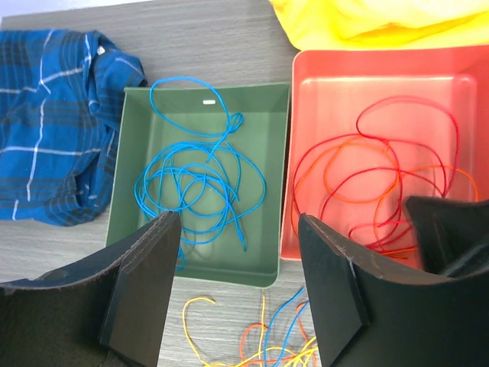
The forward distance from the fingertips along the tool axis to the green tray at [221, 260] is seventy-one millimetres.
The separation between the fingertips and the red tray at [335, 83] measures two hundred forty-six millimetres.
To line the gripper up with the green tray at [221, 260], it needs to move twenty-two millimetres to the left.
